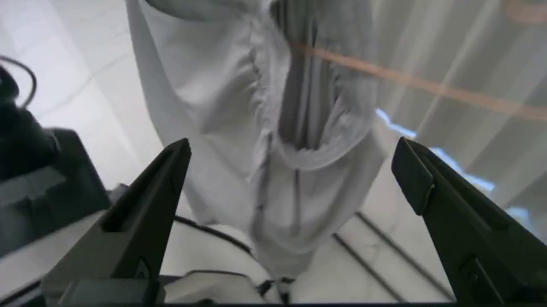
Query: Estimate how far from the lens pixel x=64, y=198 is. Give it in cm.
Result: 36.9 centimetres.
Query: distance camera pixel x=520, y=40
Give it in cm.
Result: 89.2 centimetres.
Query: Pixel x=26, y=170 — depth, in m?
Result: 0.379 metres.
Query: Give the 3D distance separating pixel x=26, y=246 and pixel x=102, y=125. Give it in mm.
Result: 1242 millimetres.
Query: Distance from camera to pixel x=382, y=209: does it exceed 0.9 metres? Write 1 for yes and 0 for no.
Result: 1
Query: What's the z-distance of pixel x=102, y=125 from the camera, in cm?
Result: 140.3 centimetres.
